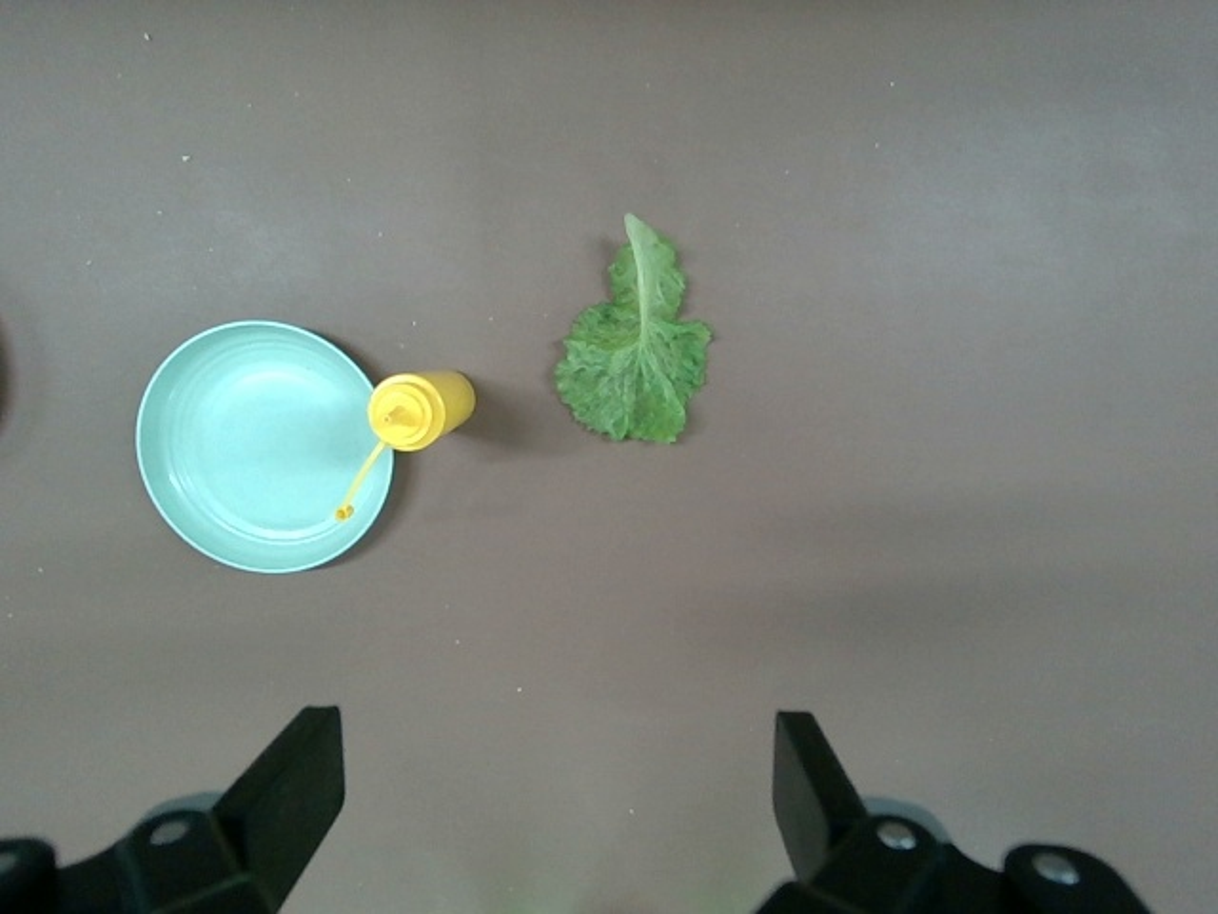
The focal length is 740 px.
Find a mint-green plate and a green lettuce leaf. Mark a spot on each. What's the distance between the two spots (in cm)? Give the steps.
Mint-green plate: pixel (255, 438), depth ≈ 58.9 cm
Green lettuce leaf: pixel (628, 376), depth ≈ 57.9 cm
Offset across the image ≈ 30.3 cm
Depth offset = 58.9 - 57.9 = 1.0 cm
Total distance = √(offset across the image² + depth offset²) = √(30.3² + 1.0²) = 30.3 cm
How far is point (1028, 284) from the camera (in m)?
0.588
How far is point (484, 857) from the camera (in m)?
0.659
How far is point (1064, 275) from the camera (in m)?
0.587
